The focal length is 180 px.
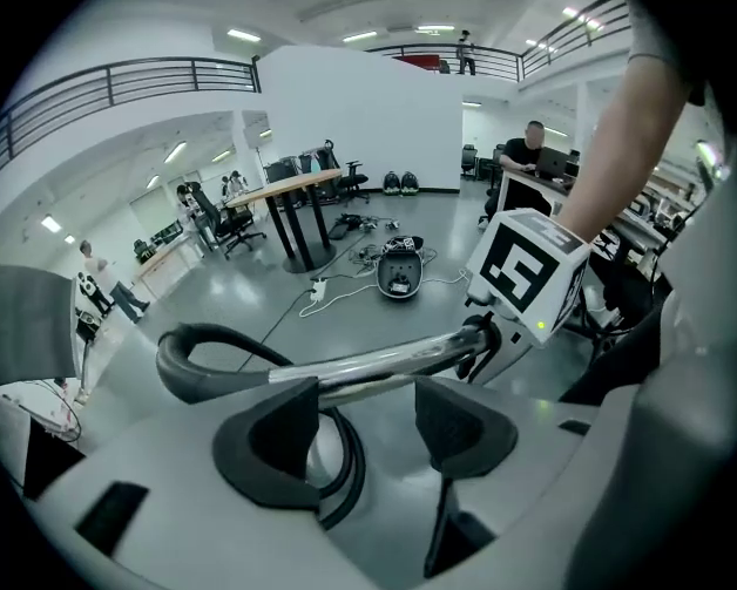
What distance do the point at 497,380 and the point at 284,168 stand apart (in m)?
4.334

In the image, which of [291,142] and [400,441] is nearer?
[400,441]

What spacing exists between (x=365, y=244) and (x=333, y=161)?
83.72 inches

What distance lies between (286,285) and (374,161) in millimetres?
3148

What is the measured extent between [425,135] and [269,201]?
3.106m

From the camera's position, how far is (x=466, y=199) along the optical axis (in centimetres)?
275.6

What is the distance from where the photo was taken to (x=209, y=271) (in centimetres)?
195.5

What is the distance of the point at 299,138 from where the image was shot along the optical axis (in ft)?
9.337

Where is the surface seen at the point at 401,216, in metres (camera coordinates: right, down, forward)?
(0.465, -1.089, 2.309)

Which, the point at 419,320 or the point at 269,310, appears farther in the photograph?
the point at 269,310

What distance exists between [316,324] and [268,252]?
57.22 inches

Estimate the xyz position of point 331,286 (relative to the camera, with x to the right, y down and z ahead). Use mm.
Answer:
(-291, -65, 1375)

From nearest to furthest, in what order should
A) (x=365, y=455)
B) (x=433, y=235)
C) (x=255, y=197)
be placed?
(x=365, y=455) → (x=255, y=197) → (x=433, y=235)

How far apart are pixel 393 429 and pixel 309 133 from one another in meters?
4.620

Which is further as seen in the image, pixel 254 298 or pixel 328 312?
pixel 254 298

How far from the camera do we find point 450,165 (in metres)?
2.805

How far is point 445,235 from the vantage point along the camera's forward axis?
181.6 cm

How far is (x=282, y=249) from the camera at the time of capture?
2.006 meters

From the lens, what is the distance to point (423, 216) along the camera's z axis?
225.9 cm

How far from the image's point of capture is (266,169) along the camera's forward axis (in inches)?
111.89

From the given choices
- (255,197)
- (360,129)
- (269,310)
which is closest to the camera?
(255,197)

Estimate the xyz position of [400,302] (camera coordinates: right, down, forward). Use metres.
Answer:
(0.218, 0.048, 1.184)

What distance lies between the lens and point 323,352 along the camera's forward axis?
96.9 cm
